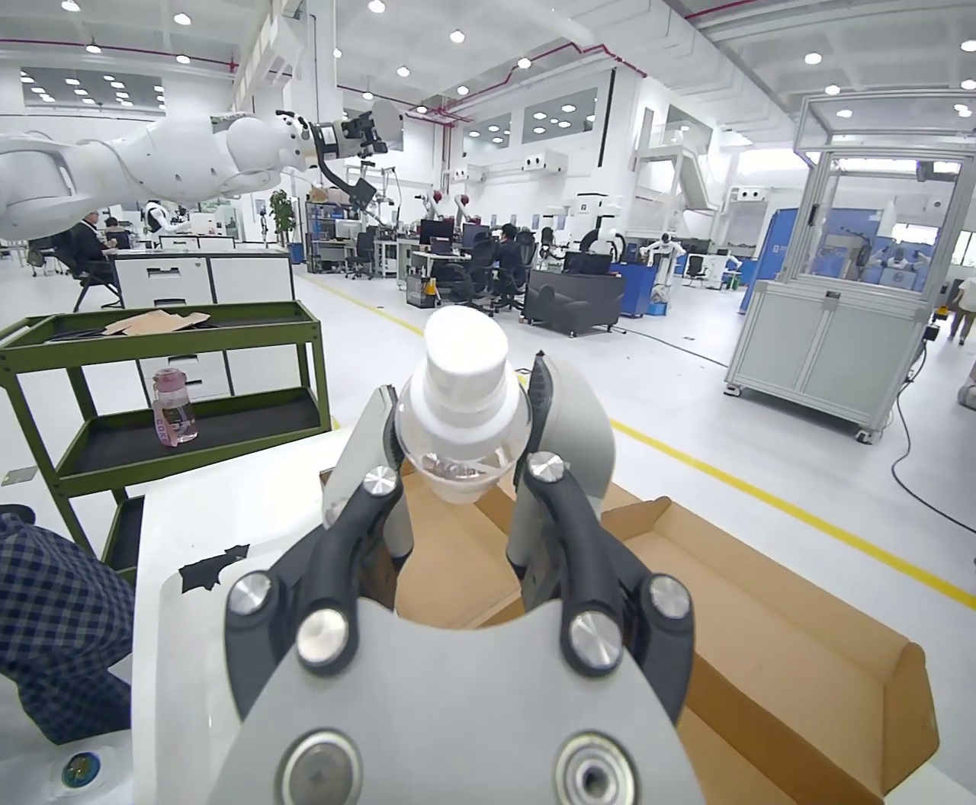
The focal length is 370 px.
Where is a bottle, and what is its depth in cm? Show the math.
Location: (171, 406)
Edges: (163, 369), (179, 443)
Span in the image = √((179 - 163)² + (443 - 369)²) = 76 px
Actual span ≈ 21.4 cm
Depth = focal length × actual span / span in the image = 370 × 21.4 / 76 = 104.2 cm
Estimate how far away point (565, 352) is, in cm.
317.0
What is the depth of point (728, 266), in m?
5.728
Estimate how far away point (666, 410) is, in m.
2.214
